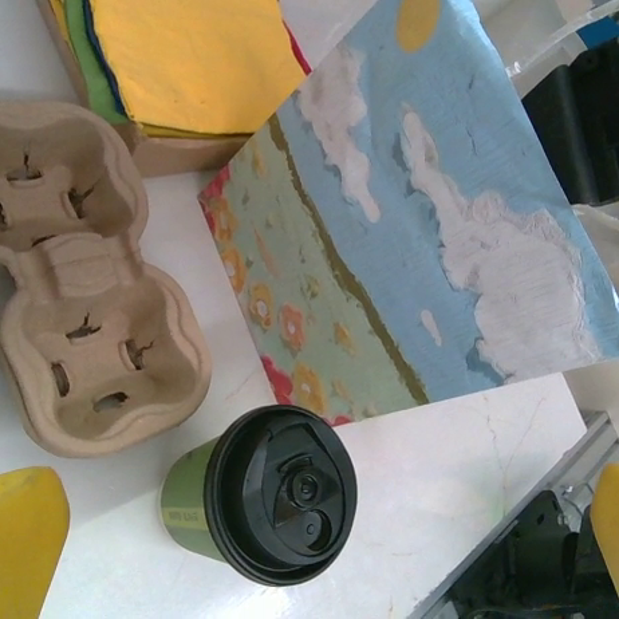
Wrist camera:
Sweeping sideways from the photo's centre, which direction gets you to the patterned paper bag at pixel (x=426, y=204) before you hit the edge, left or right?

right

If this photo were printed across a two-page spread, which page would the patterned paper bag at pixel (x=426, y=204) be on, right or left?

right

